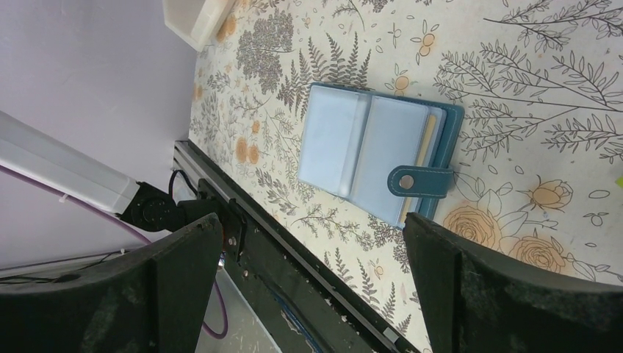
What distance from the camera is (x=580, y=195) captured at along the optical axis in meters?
0.171

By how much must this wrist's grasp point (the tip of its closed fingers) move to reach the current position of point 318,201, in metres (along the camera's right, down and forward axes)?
(0.005, 0.004, 0.197)

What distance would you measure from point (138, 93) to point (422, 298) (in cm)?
73.5

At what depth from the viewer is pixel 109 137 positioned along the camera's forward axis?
0.680 m

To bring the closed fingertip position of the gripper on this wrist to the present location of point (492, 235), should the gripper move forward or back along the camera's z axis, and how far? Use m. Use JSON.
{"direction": "forward", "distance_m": 0.058}

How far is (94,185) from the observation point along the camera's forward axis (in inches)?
16.51

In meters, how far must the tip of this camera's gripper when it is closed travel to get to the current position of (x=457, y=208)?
0.127

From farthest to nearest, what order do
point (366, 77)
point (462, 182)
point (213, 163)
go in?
point (213, 163)
point (366, 77)
point (462, 182)

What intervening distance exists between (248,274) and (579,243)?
402mm

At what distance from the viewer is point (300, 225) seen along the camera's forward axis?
374 mm

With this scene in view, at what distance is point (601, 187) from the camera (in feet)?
0.539

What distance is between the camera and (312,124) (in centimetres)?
31.0

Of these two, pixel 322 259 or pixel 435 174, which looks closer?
pixel 435 174

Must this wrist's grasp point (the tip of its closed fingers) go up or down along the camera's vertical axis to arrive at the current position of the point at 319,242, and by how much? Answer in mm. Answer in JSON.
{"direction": "down", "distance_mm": 49}

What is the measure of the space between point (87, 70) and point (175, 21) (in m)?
0.241

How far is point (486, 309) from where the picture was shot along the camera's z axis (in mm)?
78

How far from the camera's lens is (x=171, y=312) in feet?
0.318

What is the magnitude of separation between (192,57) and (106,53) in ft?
0.545

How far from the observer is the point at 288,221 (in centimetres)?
39.5

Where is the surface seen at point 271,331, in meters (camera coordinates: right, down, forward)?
(-0.058, 0.204, 0.427)

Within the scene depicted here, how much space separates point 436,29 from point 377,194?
13.3 cm

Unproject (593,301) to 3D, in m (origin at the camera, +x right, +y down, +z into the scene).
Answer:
(0.043, 0.018, 0.048)

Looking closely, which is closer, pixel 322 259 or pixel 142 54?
pixel 322 259

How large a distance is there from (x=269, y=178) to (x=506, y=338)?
1.220 ft

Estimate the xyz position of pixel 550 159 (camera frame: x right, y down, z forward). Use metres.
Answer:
(0.136, -0.012, 0.181)

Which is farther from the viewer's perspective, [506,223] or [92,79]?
[92,79]

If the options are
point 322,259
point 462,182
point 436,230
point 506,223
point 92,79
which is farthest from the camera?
point 92,79
